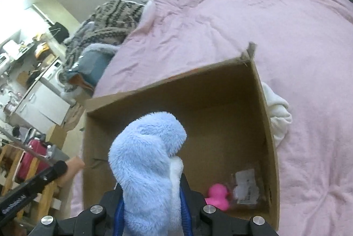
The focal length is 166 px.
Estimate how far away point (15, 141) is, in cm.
107.8
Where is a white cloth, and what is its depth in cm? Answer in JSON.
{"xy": [277, 111], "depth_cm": 20.6}
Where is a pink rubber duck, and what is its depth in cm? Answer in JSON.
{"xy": [218, 196], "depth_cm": 20.5}
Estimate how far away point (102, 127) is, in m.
0.31
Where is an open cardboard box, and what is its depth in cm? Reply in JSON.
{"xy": [266, 122], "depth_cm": 13.4}
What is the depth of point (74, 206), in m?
0.42
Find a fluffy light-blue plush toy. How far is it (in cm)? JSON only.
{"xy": [147, 176], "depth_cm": 9.0}
